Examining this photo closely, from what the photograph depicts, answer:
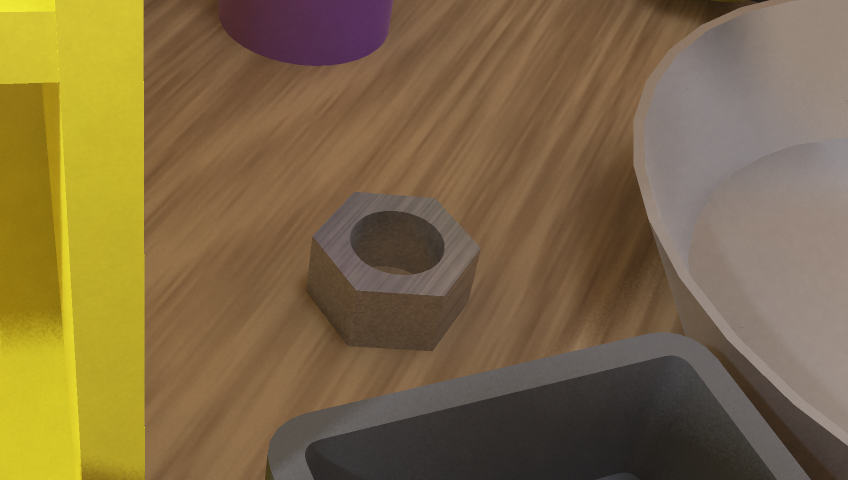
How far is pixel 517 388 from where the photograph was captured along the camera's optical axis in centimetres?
26.0

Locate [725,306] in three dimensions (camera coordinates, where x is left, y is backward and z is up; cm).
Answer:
(-8.5, -35.0, -1.9)

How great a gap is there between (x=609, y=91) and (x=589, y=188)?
5.7 cm

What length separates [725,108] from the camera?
1.287ft

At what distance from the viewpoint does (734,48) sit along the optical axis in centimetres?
39.2

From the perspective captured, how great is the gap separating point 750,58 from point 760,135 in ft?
0.085

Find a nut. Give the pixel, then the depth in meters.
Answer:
(384,297), 0.312 meters

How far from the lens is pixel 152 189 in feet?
1.175

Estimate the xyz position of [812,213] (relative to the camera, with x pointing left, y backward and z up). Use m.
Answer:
(-0.121, -0.389, 0.008)

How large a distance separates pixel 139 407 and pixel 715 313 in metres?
0.147

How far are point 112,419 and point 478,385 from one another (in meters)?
0.092

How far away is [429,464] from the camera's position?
0.867 ft

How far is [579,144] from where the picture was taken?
405 mm

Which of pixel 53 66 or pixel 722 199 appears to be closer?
pixel 53 66

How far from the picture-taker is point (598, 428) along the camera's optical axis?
0.928 feet

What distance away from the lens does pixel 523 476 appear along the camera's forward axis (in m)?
0.283

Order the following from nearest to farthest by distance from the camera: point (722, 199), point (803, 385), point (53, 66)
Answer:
point (53, 66) < point (803, 385) < point (722, 199)
